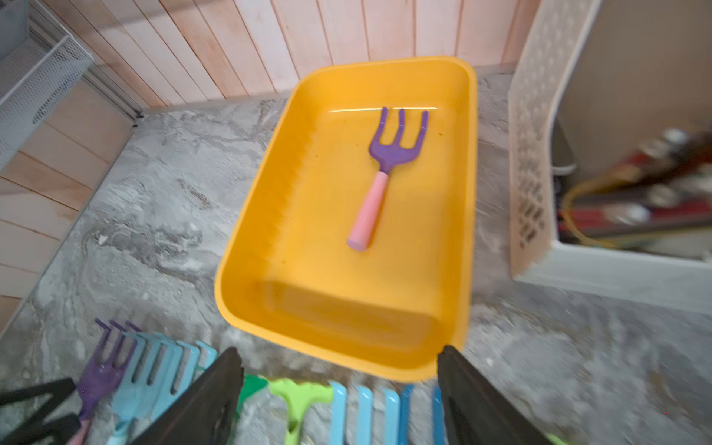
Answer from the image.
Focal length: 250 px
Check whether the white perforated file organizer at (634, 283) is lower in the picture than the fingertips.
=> no
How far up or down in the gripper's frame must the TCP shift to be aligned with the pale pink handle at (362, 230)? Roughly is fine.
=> 6cm down
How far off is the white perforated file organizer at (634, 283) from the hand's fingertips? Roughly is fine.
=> 25cm
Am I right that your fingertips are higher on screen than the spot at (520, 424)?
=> yes
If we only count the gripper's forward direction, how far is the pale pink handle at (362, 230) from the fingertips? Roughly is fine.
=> 20cm
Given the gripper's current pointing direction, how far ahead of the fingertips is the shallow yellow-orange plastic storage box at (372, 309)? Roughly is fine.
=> 15cm
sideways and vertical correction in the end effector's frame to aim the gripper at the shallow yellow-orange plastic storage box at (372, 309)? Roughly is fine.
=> 3cm right, 12cm down
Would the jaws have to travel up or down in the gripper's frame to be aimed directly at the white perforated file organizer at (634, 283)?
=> down
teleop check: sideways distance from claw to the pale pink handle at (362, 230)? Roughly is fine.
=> 2cm right
